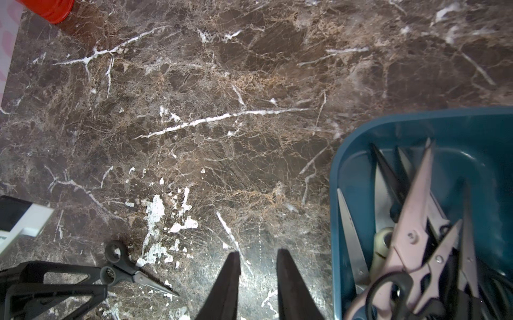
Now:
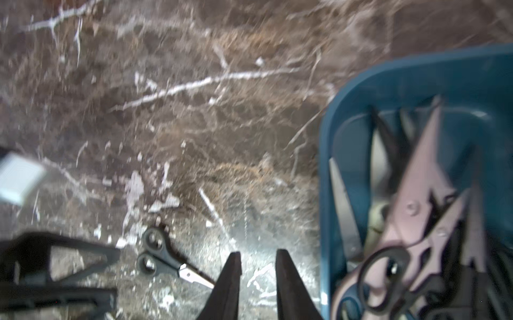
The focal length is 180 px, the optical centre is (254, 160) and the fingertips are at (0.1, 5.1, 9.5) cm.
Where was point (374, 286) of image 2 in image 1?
[381, 308]
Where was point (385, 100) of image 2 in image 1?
[385, 139]
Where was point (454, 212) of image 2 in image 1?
[449, 241]
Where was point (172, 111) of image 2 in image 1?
[193, 140]
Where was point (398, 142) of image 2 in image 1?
[397, 175]
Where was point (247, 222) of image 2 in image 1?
[261, 245]
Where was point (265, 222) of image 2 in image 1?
[278, 245]
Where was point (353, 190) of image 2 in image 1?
[359, 218]
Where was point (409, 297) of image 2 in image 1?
[413, 319]
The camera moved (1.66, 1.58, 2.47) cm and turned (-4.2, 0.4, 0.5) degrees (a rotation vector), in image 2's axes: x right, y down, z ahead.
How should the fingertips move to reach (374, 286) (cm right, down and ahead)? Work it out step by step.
In image 1: (381, 308)
Lens distortion: small
With the camera's turn undone = (381, 308) rotated by (4.2, -0.4, -0.5) degrees = (373, 285)
Disparity in x = 373 - 374 = -1 px, too small to triangulate
Depth: about 14.0 cm
Right of the camera: about 9.4 cm
Down from the camera: about 9.2 cm
From the fingertips = (right, down, depth) - fingertips = (9.4, 9.2, 14.0) - (0.1, 5.1, 9.5) = (9.3, 4.1, 4.5) cm
Between the fingers? no
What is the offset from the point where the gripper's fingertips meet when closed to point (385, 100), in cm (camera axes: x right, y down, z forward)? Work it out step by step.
In image 1: (385, 139)
Lens distortion: small
With the camera's turn undone = (385, 139) rotated by (4.2, -0.4, -0.5) degrees = (384, 124)
Disparity in y = 124 - 100 = 24 px
Pixels from centre = 124 - 160 = -36 px
Depth = (focal length * move down - pixels from centre * move ahead) / disparity = (180 * 1.58 - (-36) * 2.47) / 24 = (284.4 - (-88.92)) / 24 = 373.32 / 24 = 15.6 cm
Right of the camera: about 11.5 cm
Down from the camera: about -4.8 cm
From the fingertips = (right, down, depth) - fingertips = (11.5, -4.8, 15.6) - (0.1, 5.1, 9.5) = (11.4, -9.9, 6.1) cm
Between the fingers? no
